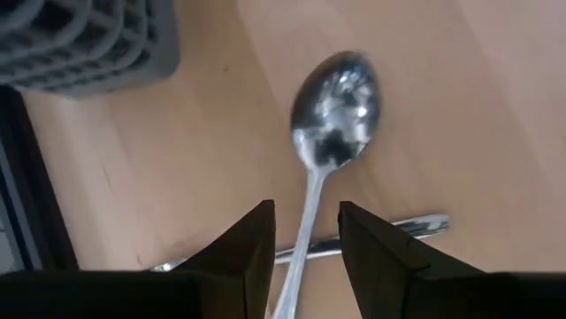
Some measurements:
Input: How far is point (277, 174) from where the picture was taken (inches)? Digits only.
Output: 5.8
Input: How far is the spoon at pixel (334, 112) from where the picture was taken (inches)? Digits only.
Output: 5.0
Input: How far is point (155, 181) from where the picture was taken (inches)? Digits only.
Output: 6.5
Input: How far is point (268, 272) from where the picture was taken (inches)? Digits only.
Output: 3.4
